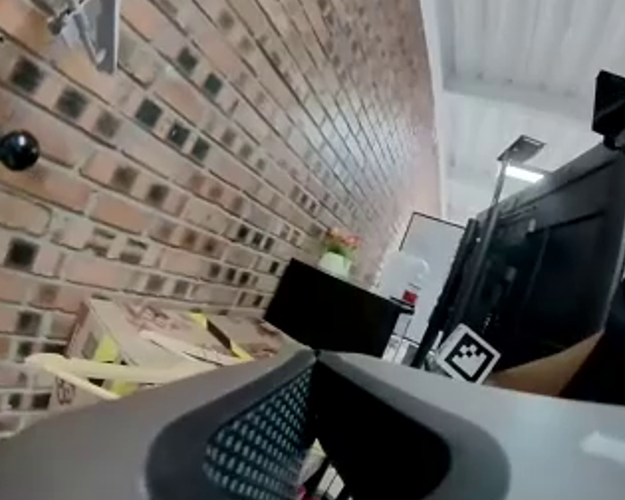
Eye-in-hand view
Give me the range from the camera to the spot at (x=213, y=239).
700 mm

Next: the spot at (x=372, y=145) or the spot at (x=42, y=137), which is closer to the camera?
the spot at (x=42, y=137)

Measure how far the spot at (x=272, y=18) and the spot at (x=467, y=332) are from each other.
734 mm

